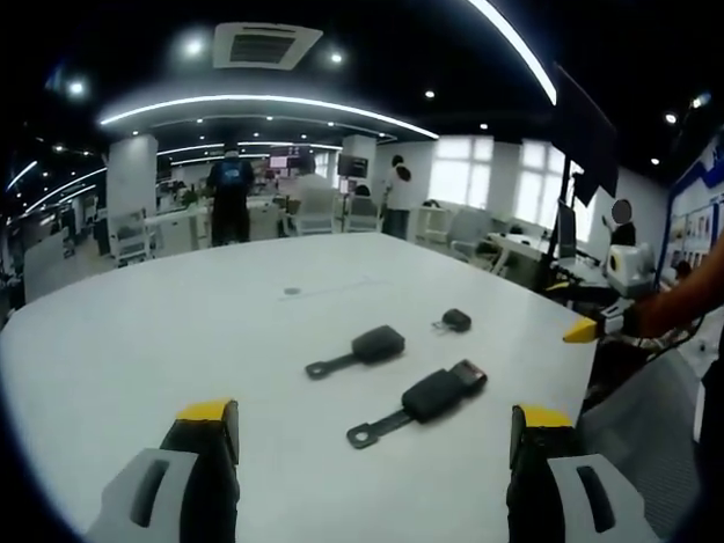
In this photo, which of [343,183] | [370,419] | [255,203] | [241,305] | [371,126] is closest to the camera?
[370,419]

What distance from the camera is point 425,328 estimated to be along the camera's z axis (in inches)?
18.02

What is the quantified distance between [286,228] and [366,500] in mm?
3261

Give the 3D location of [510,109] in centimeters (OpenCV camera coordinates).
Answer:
(265.1, -306.1, 317.0)

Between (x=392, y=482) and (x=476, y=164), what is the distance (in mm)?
5777

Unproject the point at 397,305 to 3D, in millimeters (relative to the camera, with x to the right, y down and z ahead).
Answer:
(81, 76, 547)

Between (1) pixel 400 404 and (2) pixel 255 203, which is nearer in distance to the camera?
(1) pixel 400 404

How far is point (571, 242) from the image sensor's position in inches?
29.05

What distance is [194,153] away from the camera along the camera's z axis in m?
4.396

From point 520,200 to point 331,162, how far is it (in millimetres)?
4595

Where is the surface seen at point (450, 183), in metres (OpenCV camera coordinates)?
(2.037, -2.098, 5.255)

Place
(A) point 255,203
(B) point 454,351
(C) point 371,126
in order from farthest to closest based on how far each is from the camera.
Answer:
(C) point 371,126
(A) point 255,203
(B) point 454,351

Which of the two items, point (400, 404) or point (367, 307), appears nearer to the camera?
point (400, 404)

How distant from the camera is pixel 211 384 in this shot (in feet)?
0.860

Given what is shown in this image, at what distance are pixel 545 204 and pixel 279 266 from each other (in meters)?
4.930

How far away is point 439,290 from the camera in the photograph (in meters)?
0.651

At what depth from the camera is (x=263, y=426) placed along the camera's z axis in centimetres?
22.0

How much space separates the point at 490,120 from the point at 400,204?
2.620 m

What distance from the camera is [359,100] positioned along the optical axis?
4.153m

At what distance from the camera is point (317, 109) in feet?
14.485

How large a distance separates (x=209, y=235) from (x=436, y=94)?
4.459 metres

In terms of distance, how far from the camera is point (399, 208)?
4.681 m

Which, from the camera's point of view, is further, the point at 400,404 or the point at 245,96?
the point at 245,96
